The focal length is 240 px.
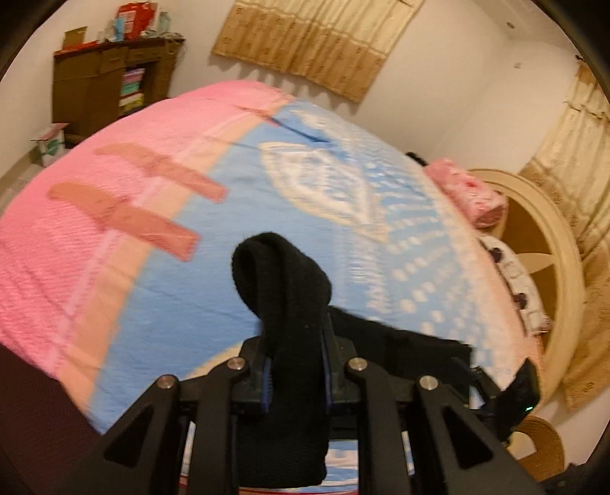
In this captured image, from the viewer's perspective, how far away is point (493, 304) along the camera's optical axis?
0.587 m

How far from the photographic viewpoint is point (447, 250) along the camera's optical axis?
0.625m

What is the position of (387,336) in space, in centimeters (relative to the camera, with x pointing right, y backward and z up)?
(12.7, -30.0, -10.9)

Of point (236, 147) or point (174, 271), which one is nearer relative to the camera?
point (174, 271)

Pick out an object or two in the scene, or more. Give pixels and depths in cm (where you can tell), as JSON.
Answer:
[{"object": "pink pillow", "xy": [469, 194], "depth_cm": 106.5}, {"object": "round headboard", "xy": [549, 244]}, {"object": "pants", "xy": [284, 282], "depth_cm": 11.6}]

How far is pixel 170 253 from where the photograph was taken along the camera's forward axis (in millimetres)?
255

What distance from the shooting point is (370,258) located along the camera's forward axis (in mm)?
422

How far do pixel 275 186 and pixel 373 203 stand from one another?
28.4 centimetres

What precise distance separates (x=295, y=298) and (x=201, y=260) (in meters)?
0.200

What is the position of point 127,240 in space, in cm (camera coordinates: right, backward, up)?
(-20.8, -22.9, 2.4)

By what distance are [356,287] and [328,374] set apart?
0.291 meters

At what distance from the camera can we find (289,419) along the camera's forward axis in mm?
81

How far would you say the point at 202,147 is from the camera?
1.259 ft

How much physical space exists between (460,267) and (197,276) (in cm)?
71.8

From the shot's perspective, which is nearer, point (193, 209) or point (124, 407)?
point (124, 407)

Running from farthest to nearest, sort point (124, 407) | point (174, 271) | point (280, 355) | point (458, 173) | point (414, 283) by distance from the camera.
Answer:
1. point (458, 173)
2. point (414, 283)
3. point (174, 271)
4. point (124, 407)
5. point (280, 355)

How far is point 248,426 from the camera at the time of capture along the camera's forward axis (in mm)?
73

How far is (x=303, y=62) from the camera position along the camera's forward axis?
4.827 feet
